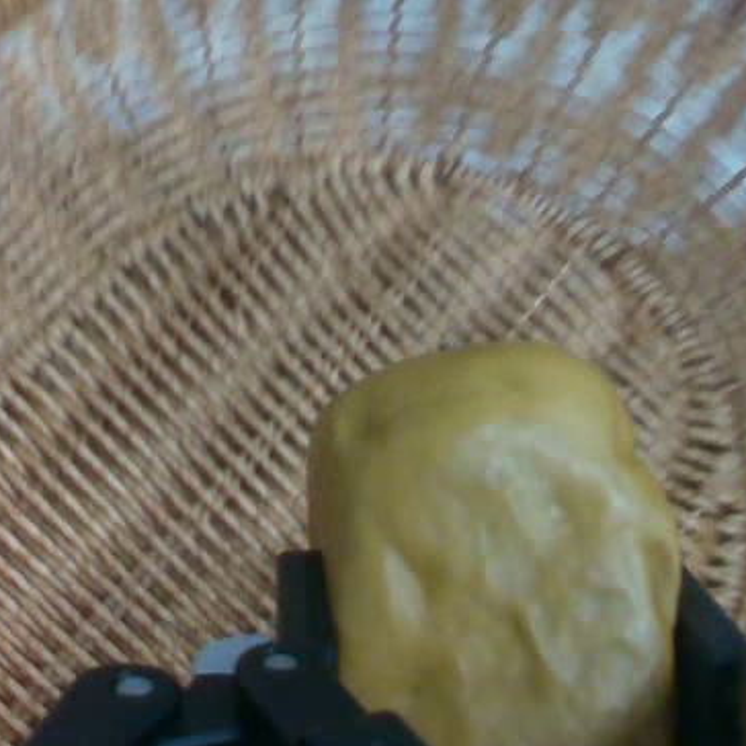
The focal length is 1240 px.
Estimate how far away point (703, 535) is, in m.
0.284
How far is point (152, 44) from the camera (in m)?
0.284
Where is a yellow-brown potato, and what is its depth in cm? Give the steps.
Location: (492, 529)
Edges: (328, 573), (679, 573)
Apparent size = 679 - 328 = 351 px
Physical size ≈ 4.4 cm
Distance = focal length · physical size / apparent size = 1240 · 4.4 / 351 = 15.5 cm
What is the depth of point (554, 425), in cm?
16.0
